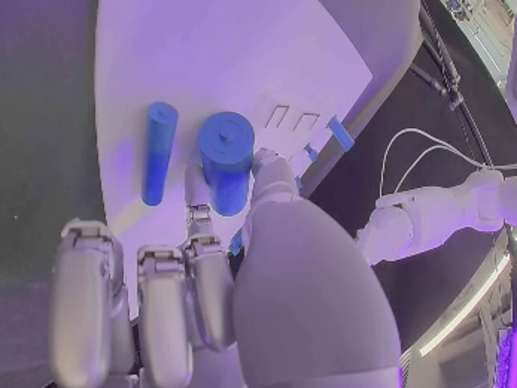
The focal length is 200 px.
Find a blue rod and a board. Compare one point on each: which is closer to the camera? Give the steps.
Blue rod: pixel (160, 149), depth ≈ 8.7 cm
Board: pixel (221, 0), depth ≈ 6.6 cm
Comparison: 6.6 < 8.7
Closer to the camera: board
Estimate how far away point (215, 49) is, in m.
0.083
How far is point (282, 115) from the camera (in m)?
0.150
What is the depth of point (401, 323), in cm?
85.5
